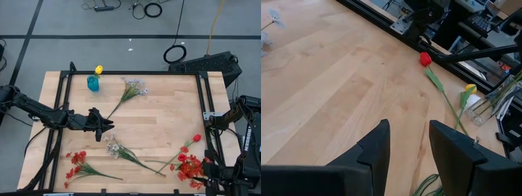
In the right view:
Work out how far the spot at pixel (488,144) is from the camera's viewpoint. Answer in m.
0.430 m.
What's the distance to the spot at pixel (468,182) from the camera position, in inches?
2.4 in.
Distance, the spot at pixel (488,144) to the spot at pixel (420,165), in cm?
23.0 cm.
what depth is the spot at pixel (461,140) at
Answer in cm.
7.4 cm.
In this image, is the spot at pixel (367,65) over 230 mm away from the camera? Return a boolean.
True
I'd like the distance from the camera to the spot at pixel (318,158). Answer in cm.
23.6 cm.
